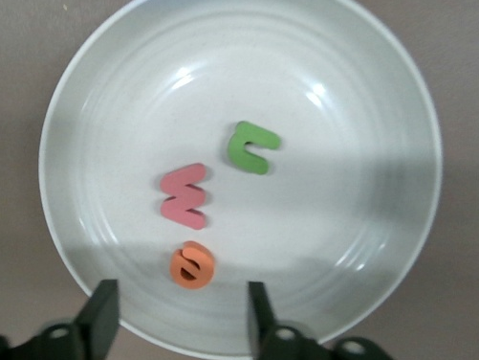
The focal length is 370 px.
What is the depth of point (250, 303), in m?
0.14
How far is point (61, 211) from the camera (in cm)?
19.2
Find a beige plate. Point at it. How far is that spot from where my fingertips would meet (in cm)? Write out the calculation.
Where the fingertips would meet: at (184, 301), depth ≈ 16.4 cm
Beige plate: at (349, 78), depth ≈ 18.4 cm
Ahead = object depth - fingertip depth = 18.4 - 16.4 = 2.0 cm
Right of the fingertips ≈ 8.1 cm
Down from the fingertips ≈ -10.3 cm
Distance = √(ahead² + right² + down²) = √(2.0² + 8.1² + (-10.3)²) = 13.3 cm
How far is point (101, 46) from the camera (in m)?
0.17
